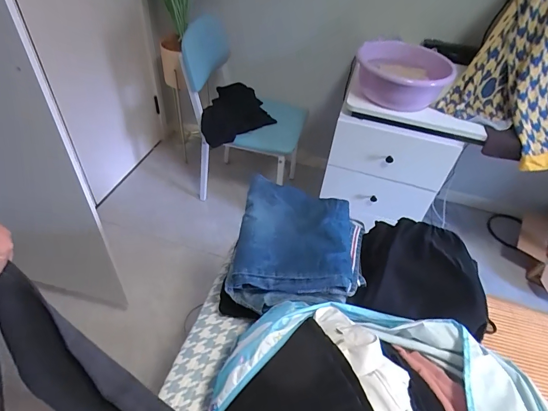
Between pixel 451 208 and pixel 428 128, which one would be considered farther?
pixel 451 208

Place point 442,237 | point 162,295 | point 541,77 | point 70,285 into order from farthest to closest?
point 162,295
point 70,285
point 541,77
point 442,237

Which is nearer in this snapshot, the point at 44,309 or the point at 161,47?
the point at 44,309

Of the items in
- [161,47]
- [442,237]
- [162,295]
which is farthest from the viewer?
[161,47]

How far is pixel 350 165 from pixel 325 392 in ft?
2.743

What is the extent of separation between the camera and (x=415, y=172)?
119.1 cm

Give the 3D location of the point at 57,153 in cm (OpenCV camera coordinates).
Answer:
(-50.8, -12.2, 82.5)

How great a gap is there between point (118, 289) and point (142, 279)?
0.449ft

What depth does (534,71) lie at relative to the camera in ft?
3.489

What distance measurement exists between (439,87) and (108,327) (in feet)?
4.539

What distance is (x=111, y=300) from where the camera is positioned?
4.323 ft

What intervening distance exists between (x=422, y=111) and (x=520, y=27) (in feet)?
1.271

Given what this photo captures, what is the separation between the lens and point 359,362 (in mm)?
582

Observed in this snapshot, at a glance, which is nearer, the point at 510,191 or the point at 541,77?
the point at 541,77

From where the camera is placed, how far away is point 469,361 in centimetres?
58.6

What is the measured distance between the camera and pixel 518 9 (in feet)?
3.588

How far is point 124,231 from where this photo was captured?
1.752 m

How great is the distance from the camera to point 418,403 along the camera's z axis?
566mm

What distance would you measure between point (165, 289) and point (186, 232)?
0.420 metres

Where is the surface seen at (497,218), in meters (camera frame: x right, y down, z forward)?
(1.122, 0.066, 1.757)

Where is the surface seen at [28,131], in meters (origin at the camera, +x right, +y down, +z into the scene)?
(-0.557, -0.168, 0.795)

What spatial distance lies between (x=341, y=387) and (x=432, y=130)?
84.8 cm

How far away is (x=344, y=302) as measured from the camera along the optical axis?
0.707 meters
